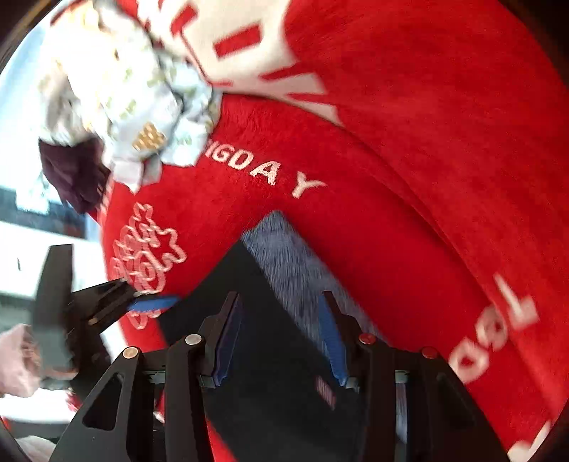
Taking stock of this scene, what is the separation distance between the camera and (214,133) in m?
0.234

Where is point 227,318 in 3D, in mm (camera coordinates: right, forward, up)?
(-27, 94, -37)

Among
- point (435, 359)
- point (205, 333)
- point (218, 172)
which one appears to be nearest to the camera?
point (435, 359)

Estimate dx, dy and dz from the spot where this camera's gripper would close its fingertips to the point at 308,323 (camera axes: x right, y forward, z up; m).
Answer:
(0.016, 0.016, -0.023)

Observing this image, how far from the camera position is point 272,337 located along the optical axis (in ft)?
0.497

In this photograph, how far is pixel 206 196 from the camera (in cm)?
22.5

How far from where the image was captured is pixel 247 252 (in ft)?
0.596

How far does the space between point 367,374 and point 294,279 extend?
10.3 centimetres

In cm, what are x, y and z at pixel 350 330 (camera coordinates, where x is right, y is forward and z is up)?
(2.9, 8.6, -4.0)

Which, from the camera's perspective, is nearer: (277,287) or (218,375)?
(218,375)

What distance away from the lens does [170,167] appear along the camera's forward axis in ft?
0.864

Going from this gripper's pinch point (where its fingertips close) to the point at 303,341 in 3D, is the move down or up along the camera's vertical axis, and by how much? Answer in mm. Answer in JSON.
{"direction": "down", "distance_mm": 36}

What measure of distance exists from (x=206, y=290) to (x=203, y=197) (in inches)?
4.03

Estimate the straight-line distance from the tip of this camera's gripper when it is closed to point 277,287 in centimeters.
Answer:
3.4

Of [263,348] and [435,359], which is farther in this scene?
[263,348]

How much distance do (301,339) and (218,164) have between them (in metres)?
0.194

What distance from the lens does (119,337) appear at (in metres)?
0.274

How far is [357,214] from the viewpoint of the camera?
160mm

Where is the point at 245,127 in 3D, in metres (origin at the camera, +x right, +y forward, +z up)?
(-0.044, 0.215, 0.123)

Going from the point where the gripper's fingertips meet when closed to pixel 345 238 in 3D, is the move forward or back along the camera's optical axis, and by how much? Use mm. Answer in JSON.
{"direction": "forward", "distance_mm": 32}

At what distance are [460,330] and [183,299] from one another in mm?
255

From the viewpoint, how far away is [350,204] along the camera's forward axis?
16.3cm

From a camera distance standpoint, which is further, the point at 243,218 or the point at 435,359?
the point at 243,218

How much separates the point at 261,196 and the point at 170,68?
0.256m

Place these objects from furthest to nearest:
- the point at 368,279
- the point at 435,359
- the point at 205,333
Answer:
the point at 368,279
the point at 205,333
the point at 435,359

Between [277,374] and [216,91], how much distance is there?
0.327m

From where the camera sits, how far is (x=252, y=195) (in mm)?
201
